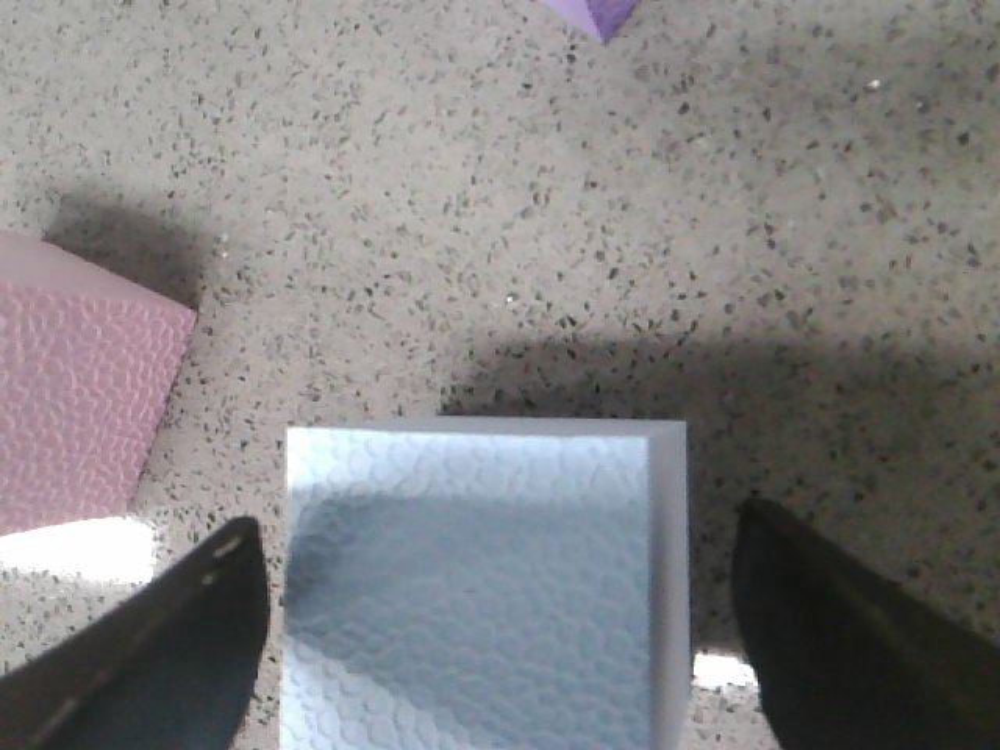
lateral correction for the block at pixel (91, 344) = left
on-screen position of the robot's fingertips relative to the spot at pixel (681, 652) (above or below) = above
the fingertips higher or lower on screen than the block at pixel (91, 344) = lower
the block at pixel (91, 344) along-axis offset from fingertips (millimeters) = 69
